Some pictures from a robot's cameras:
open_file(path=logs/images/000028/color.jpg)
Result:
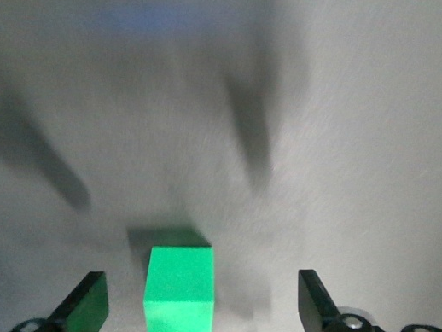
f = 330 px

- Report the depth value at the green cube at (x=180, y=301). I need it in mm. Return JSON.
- {"value_mm": 151}
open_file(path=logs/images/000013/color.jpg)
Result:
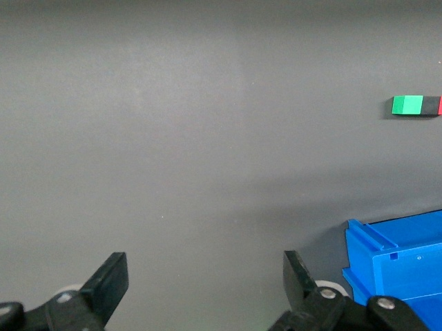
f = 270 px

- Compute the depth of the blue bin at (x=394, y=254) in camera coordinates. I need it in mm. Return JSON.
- {"value_mm": 437}
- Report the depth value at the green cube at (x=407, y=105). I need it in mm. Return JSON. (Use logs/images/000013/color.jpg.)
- {"value_mm": 507}
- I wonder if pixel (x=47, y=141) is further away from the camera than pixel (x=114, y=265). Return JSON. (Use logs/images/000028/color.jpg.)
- {"value": false}
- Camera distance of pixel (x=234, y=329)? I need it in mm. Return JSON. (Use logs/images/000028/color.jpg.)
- {"value_mm": 249}
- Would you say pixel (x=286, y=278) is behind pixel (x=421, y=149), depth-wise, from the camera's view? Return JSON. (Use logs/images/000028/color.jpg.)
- {"value": true}
